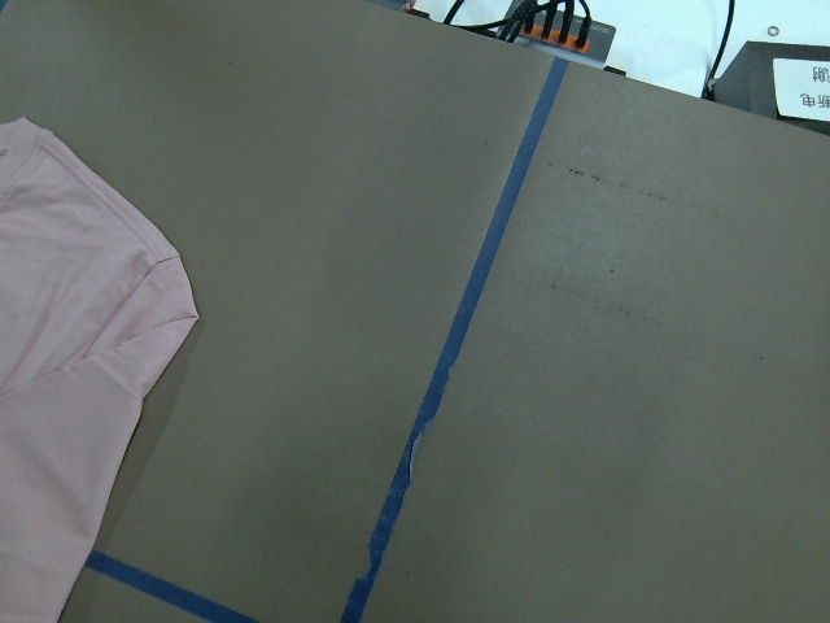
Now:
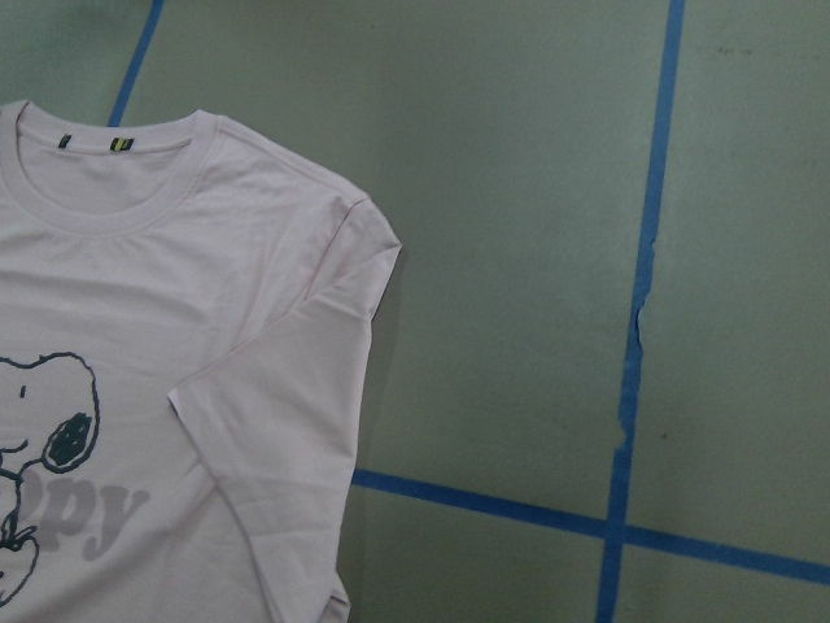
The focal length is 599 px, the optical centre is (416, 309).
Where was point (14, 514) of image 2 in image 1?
out of view
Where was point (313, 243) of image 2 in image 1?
[107, 295]
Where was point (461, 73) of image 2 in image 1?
[305, 137]
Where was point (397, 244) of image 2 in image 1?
[194, 316]
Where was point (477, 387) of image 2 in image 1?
[238, 487]
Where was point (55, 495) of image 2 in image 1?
out of view
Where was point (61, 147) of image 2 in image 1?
out of view
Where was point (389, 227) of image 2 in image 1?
[191, 295]
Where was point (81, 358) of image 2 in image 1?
out of view
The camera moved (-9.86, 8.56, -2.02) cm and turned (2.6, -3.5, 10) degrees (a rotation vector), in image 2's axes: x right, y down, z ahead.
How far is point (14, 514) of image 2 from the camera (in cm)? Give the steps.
Match in image 1: out of view, so can't triangulate
Depth by eye: about 38.4 cm
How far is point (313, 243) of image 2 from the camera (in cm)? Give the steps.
Match in image 1: (107, 295)
Lens distortion: small
Without the rotation = (107, 295) rotated by (-2.6, 3.5, -10) degrees = (156, 371)
Shift in x = 156 - 313 = -157 px
Pixels from centre = 156 - 416 = -260 px
Depth = (focal length * move right - pixels from centre * move ahead) / shift = (599 * (-9.86) - (-260) * (-2.02)) / (-157) = (-5906.14 - 525.2) / (-157) = -6431.34 / (-157) = 41.0 cm
